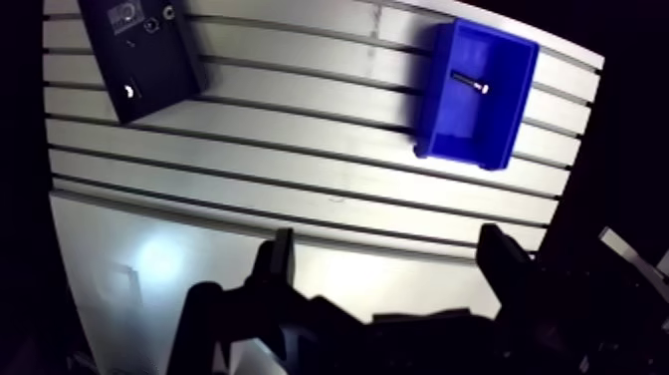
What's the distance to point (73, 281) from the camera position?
23.1 in.
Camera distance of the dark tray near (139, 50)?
16.7 in.
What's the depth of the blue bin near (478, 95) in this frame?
17.3 in.
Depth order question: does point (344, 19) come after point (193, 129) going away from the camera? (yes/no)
No.
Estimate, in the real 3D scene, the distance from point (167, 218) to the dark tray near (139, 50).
9.5 in.
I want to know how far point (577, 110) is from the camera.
17.1 in.
